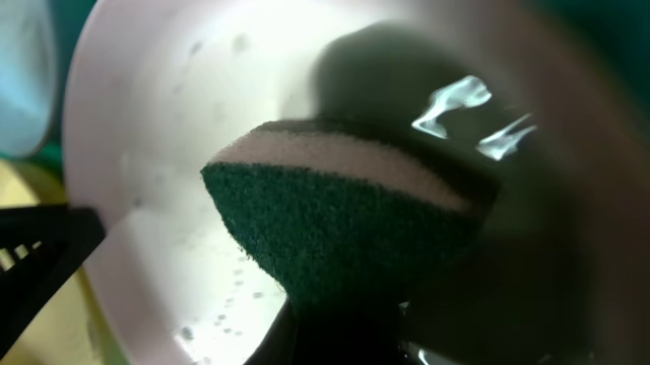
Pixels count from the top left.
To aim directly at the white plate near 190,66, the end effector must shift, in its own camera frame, up.
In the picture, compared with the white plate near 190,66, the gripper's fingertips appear lower.
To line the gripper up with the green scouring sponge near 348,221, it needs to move 0.2 inches to the right.
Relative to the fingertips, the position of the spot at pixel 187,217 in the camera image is higher.
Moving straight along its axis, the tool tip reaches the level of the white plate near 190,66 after 1.4 inches.
